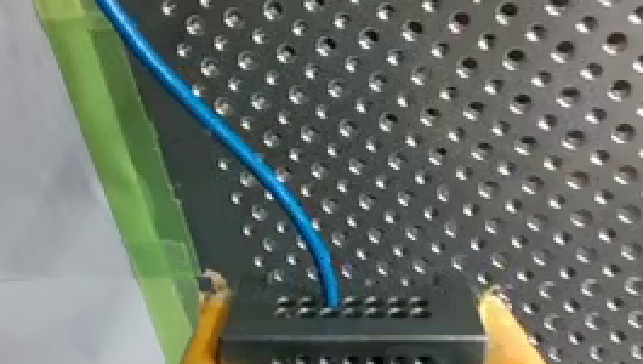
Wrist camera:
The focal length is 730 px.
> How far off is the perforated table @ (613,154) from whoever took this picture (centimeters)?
32.2 centimeters
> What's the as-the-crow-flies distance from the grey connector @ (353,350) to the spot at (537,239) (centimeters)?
26.2 centimeters
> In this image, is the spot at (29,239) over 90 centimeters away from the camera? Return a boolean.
False
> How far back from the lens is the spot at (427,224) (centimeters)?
36.3 centimeters
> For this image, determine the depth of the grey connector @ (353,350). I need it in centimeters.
10.9 centimeters
